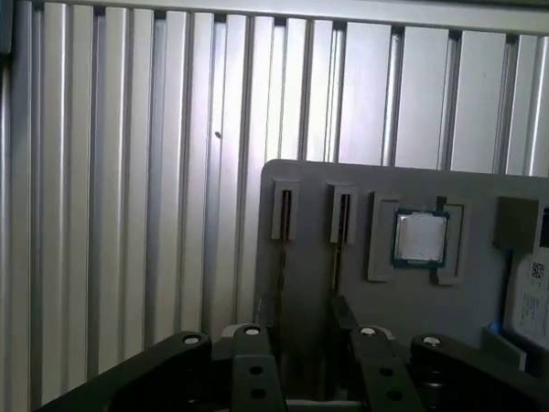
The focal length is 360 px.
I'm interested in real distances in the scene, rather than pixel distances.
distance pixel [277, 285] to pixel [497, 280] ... 0.151 meters
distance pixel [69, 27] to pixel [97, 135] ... 0.073 meters
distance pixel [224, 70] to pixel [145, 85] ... 0.054 meters
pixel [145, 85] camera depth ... 0.241 meters
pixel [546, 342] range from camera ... 0.207 meters
